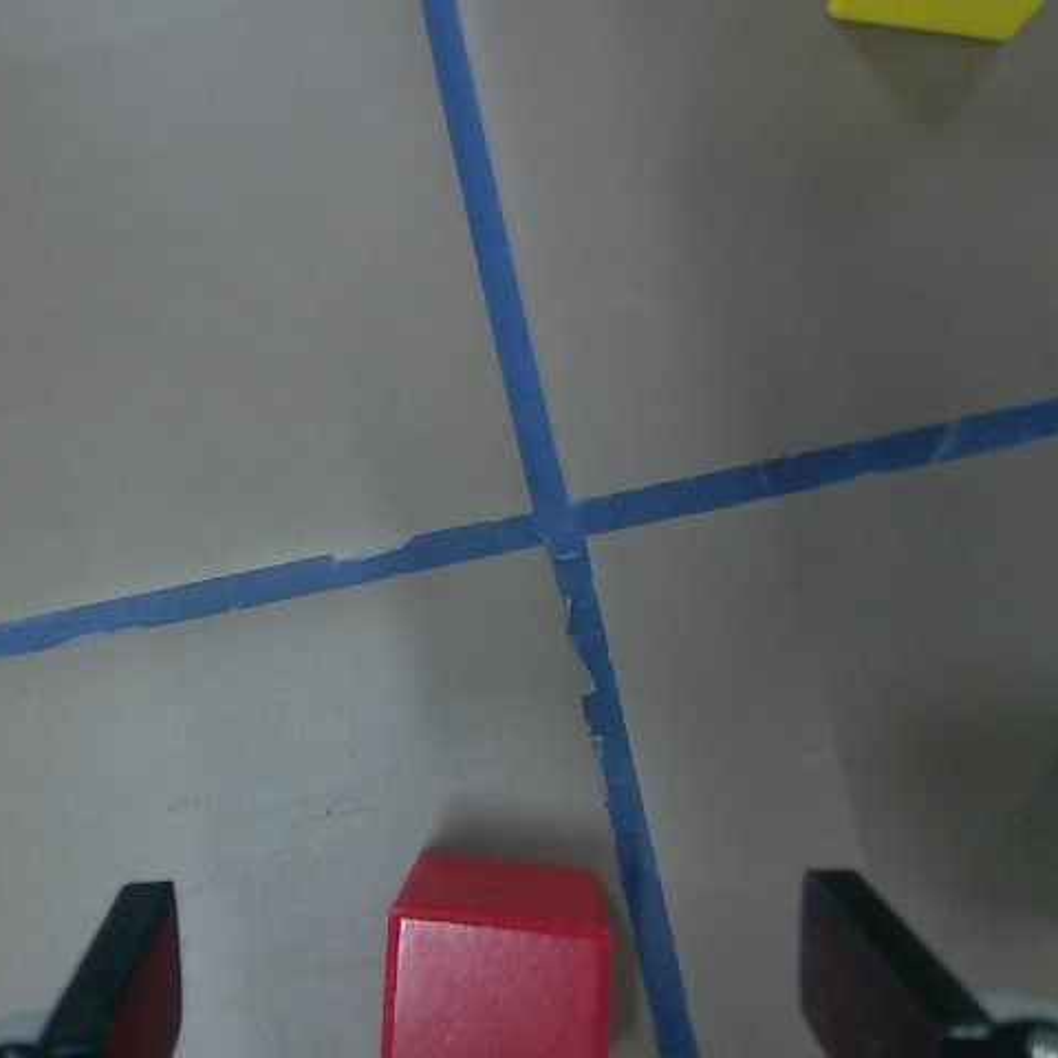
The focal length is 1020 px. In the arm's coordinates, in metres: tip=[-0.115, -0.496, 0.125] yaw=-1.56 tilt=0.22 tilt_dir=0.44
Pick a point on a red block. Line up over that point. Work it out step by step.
Red block: pixel (497, 946)
Going straight down, the gripper lands at: (494, 781)
Error right in the image ≈ 0.001 m
Error up in the image ≈ -0.027 m
Image right, in the arm's axes = (cos(yaw), sin(yaw)) = (cos(-1.56), sin(-1.56)) = (0.011, -1.000)
Image up, in the arm's axes = (-sin(yaw), cos(yaw)) = (1.000, 0.011)
Move = error right × image right + error up × image up = 0.001 × (0.011, -1.000) + (-0.027) × (1.000, 0.011) = (-0.027, -0.001) m
Goal = tip + move = (-0.115, -0.496) + (-0.027, -0.001) = (-0.142, -0.497) m
Length of the move = √((-0.027)² + (-0.001)²) = 0.027 m
Lined up before the move (within 0.02 m)? 0.027 ≥ 0.02, so no
